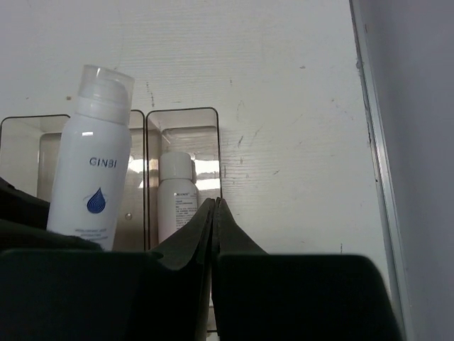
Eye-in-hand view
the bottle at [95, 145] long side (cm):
10.6
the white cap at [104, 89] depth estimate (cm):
17.0
